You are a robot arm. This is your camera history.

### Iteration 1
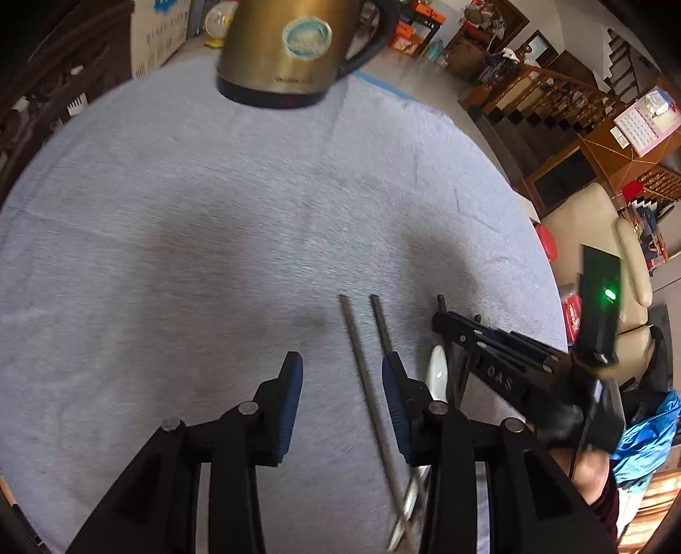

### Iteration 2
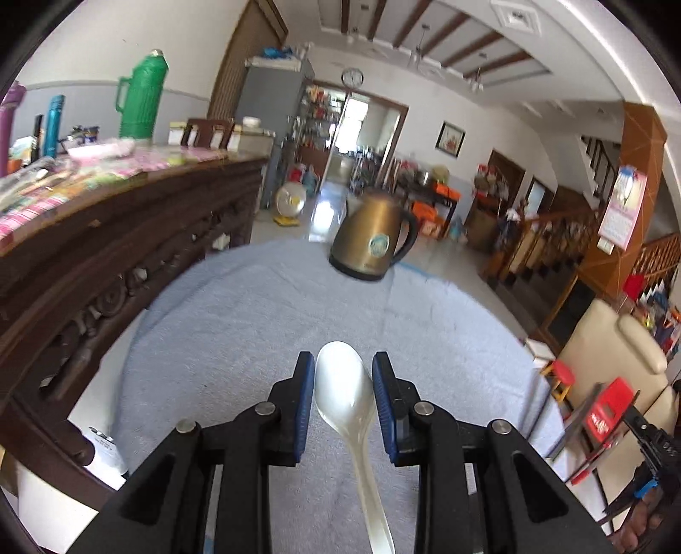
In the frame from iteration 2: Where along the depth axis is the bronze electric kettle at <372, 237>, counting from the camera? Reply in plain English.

The bronze electric kettle at <372, 237> has a depth from the camera of 59.4cm.

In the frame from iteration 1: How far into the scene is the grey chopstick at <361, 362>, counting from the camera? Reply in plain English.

Looking through the camera, the grey chopstick at <361, 362> is about 19.1cm away.

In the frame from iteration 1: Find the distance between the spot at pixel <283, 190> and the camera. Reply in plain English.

From the lens, the spot at pixel <283, 190> is about 21.2cm away.

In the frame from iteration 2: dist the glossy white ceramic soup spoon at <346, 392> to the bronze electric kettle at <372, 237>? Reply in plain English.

Going straight from the glossy white ceramic soup spoon at <346, 392> to the bronze electric kettle at <372, 237> covers 51.9cm.

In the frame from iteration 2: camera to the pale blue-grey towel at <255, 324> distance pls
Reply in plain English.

From where the picture was taken, the pale blue-grey towel at <255, 324> is about 40.8cm away.

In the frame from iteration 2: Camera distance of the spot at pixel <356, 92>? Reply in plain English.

The distance from the camera to the spot at pixel <356, 92> is 348.8cm.

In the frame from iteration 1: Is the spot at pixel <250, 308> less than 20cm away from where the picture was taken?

yes

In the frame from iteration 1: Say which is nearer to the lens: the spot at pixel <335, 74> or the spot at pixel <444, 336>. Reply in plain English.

The nearer to the camera, of the spot at pixel <335, 74> and the spot at pixel <444, 336>, is the spot at pixel <444, 336>.

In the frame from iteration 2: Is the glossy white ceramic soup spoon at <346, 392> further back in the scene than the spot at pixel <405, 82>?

no

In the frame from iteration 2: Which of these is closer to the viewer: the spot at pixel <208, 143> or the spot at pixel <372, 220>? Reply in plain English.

From the camera's viewpoint, the closer of the spot at pixel <208, 143> and the spot at pixel <372, 220> is the spot at pixel <372, 220>.

